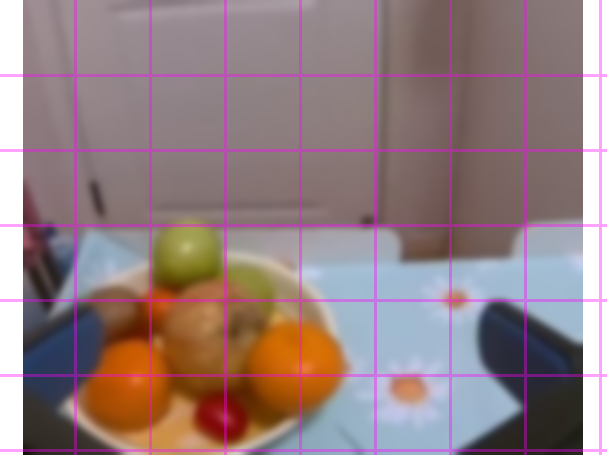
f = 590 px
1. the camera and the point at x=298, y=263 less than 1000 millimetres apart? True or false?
True.
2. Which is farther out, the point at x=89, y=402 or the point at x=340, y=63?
The point at x=340, y=63.
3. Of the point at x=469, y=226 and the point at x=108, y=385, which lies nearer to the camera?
The point at x=108, y=385.
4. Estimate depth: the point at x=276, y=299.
459 millimetres.
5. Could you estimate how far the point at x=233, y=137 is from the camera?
1408 millimetres.
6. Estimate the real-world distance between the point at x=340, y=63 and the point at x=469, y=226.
492 millimetres.
